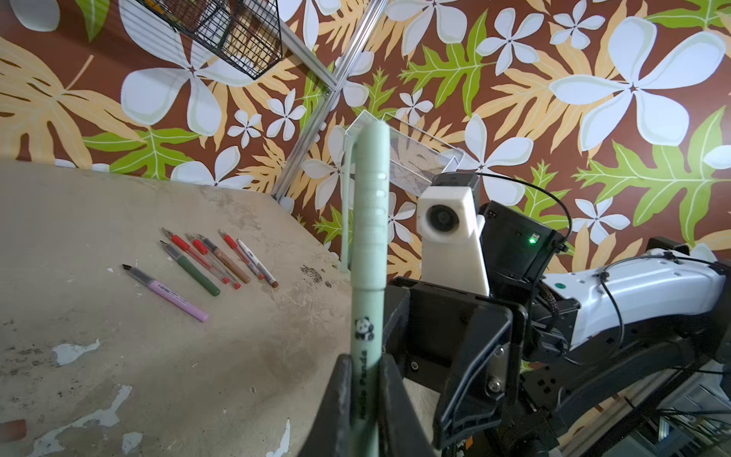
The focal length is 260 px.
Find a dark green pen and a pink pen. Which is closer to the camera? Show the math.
Dark green pen: pixel (176, 254), depth ≈ 39.0 cm
Pink pen: pixel (156, 286), depth ≈ 32.5 cm
Compare the depths: 32.5 < 39.0
Closer to the camera: pink pen
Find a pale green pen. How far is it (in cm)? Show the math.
Position in the image: (371, 146)
Edge pixels: (352, 288), (384, 289)
Size in the image = √((384 − 352)² + (289 − 288)²) = 32 px
True size ≈ 1.1 cm
Distance from the camera = focal length × true size ÷ size in the image = 260 × 1.1 ÷ 32 = 8.9 cm
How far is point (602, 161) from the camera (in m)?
0.553
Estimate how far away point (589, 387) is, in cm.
32.5
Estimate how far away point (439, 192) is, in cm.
17.0
